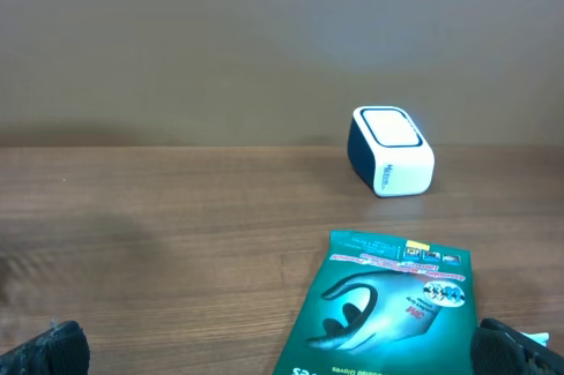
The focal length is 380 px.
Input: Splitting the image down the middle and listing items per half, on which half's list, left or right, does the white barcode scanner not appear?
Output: left
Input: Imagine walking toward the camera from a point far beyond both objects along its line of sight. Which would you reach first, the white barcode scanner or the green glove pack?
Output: the white barcode scanner
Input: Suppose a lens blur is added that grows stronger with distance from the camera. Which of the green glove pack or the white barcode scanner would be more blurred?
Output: the white barcode scanner
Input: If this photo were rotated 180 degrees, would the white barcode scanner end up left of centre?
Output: yes
